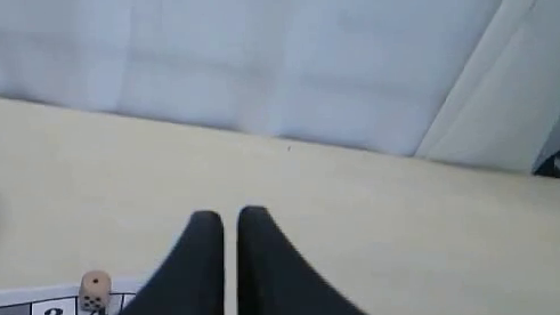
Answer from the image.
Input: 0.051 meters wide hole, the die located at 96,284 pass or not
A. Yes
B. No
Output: A
